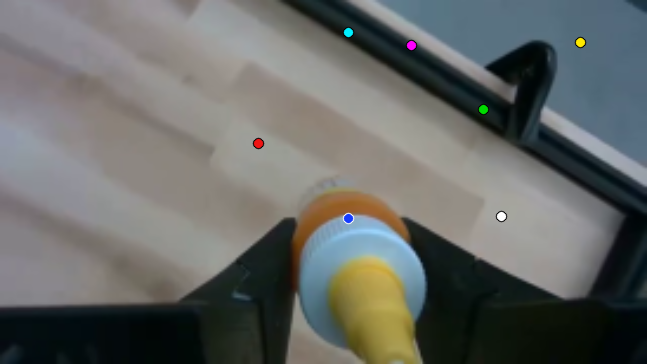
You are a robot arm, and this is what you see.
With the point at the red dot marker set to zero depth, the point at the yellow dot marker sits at 91 cm.
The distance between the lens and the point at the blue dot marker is 8 cm.
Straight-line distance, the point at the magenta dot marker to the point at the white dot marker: 16 cm.
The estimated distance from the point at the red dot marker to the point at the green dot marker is 18 cm.
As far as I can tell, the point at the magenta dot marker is 25 cm from the camera.
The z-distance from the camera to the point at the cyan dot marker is 26 cm.
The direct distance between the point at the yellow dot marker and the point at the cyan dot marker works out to 134 cm.
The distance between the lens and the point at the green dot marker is 26 cm.
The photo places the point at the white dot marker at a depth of 27 cm.
